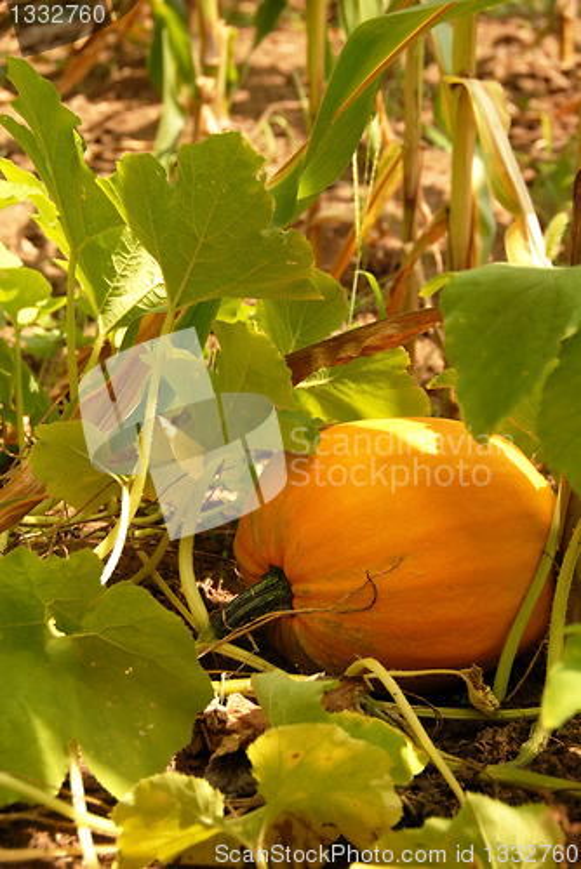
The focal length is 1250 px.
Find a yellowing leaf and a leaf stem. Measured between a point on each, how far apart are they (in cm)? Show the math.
Yellowing leaf: pixel (326, 779), depth ≈ 82.1 cm
Leaf stem: pixel (527, 609), depth ≈ 106.2 cm
Gap in the image plane ≈ 19.5 cm
Depth gap = 106.2 - 82.1 = 24.1 cm
Distance = sqrt(gap in the image plane^2 + depth gap^2) = sqrt(19.5^2 + 24.1^2) = 31.0 cm
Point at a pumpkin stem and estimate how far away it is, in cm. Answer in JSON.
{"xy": [254, 603], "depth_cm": 109.7}
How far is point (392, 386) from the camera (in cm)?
120.7
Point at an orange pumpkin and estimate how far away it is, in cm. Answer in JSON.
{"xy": [400, 548], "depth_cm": 106.2}
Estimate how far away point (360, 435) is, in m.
1.136
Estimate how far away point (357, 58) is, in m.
1.149
